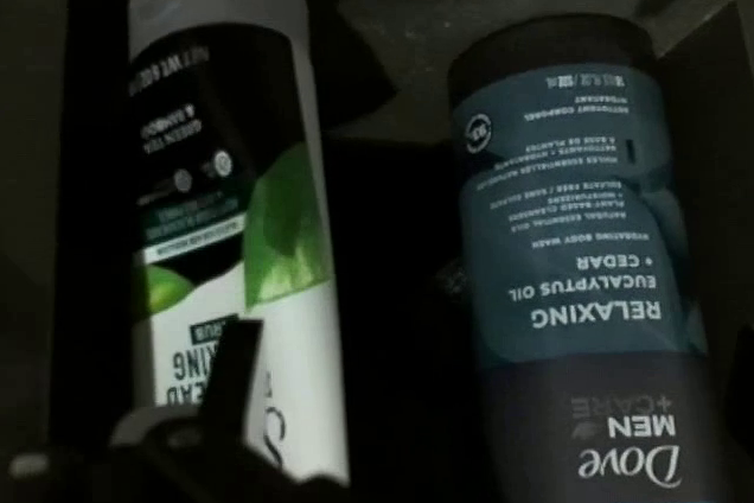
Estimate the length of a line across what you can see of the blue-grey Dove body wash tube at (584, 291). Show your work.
Actual span ≈ 5.8 cm
Edge pixels: (471, 309), (687, 276)
Apparent span = √((687 - 471)² + (309 - 276)²) = 219 px
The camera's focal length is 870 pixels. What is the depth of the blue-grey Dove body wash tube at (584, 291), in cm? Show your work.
Depth = focal length · actual span / apparent span = 870 · 5.8 / 219 = 23.0 cm
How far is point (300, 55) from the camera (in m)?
0.215
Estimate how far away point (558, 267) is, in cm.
22.9
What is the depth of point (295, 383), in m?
0.183
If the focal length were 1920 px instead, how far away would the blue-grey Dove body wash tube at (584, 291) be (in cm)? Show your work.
Depth = focal length · actual span / apparent span = 1920 · 5.8 / 219 = 50.8 cm
